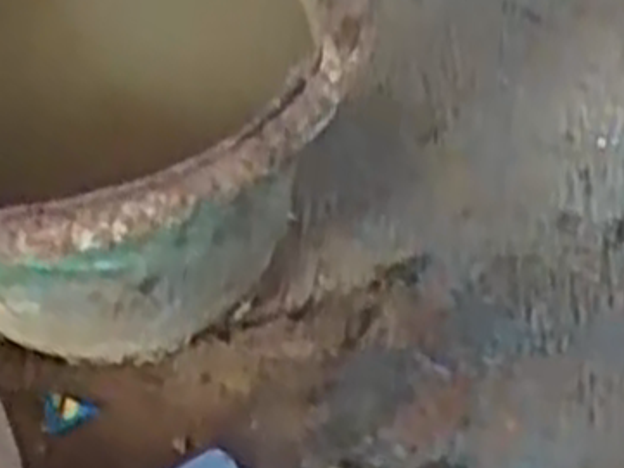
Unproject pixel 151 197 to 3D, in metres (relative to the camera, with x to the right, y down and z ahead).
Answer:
(-0.058, -0.013, 0.492)

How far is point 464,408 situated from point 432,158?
6.10 inches

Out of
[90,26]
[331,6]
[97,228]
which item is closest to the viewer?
[97,228]

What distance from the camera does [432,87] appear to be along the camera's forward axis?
777 millimetres

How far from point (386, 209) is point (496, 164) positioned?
0.069 meters

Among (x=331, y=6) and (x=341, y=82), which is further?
(x=331, y=6)

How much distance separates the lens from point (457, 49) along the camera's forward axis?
787mm

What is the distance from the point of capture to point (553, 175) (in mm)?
711

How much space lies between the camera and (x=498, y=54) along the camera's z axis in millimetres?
779

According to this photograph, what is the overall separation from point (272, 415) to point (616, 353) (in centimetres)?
16.6

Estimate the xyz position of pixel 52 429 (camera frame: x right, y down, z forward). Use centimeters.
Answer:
(-11.9, 8.9, 62.9)

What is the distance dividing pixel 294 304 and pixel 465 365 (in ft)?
0.287

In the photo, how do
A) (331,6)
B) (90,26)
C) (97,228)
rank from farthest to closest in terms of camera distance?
(90,26) > (331,6) > (97,228)

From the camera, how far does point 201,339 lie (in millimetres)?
650

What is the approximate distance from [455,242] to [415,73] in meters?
0.136

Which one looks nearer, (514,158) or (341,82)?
(341,82)

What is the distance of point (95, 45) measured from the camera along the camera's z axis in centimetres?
66.8

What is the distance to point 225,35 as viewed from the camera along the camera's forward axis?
641 millimetres

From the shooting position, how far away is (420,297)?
2.181 ft

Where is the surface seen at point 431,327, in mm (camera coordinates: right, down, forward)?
(57, 45, 653)

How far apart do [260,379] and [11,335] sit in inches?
4.73

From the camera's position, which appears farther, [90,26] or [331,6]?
[90,26]

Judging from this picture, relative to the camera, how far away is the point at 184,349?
64.8cm
